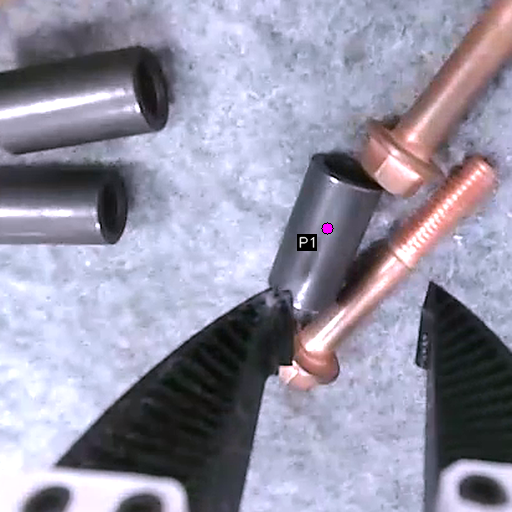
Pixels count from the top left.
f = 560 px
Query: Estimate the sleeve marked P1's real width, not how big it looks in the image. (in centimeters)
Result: 1.8
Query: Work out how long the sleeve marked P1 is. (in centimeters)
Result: 4.0
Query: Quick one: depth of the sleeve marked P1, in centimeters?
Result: 12.5
